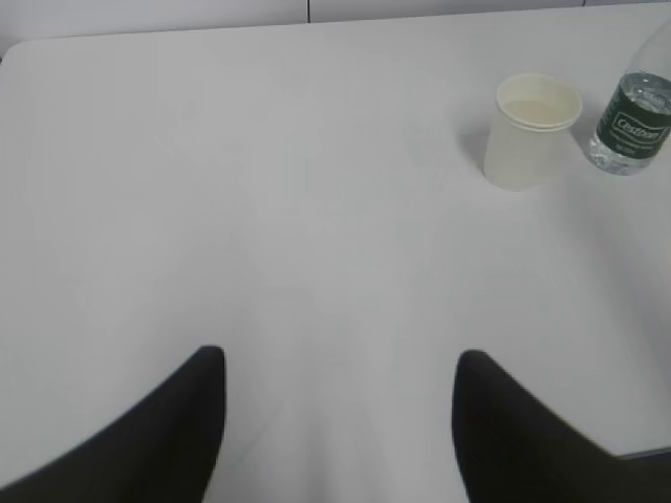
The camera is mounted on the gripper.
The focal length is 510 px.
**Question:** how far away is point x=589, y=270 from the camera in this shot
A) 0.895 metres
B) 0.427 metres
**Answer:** B

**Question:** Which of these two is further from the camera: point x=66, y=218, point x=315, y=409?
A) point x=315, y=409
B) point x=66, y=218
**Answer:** B

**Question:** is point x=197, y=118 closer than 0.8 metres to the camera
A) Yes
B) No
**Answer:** A

